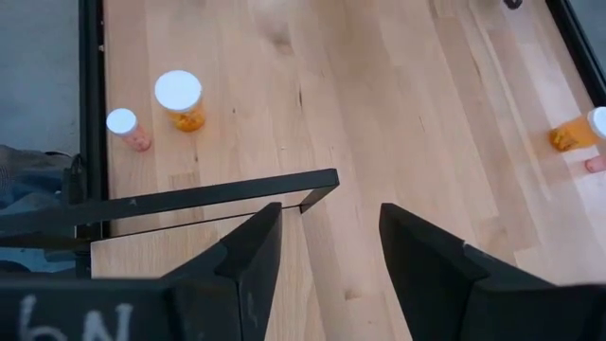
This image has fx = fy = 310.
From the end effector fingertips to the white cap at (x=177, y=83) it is twenty-seven centimetres.
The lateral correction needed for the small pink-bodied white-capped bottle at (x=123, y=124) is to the left.
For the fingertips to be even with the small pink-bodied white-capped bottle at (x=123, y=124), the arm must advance twenty centimetres.
